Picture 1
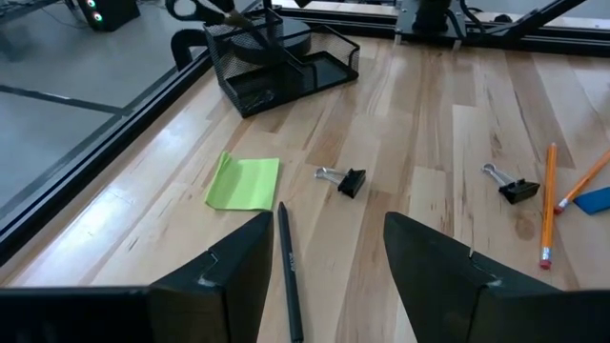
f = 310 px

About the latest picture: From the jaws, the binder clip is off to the right as seen in the photo.
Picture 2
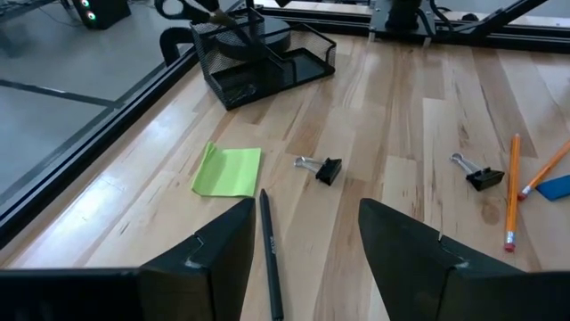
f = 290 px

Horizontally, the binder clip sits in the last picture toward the right.
